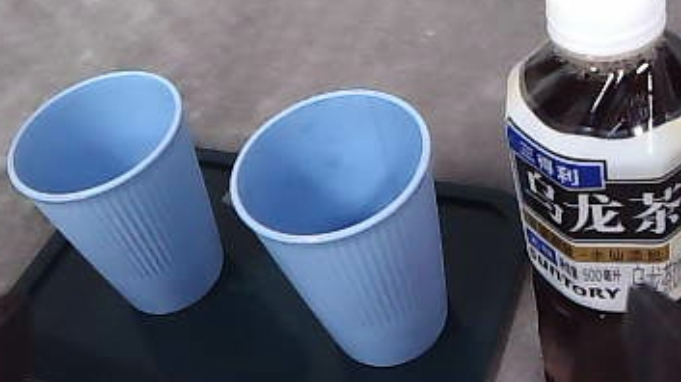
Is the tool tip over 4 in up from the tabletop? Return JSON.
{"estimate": true}
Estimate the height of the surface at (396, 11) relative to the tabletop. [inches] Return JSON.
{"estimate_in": 0.0}
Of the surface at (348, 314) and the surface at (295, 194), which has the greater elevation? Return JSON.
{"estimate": "surface at (295, 194)"}
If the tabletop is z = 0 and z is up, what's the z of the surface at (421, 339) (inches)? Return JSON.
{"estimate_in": 0.6}
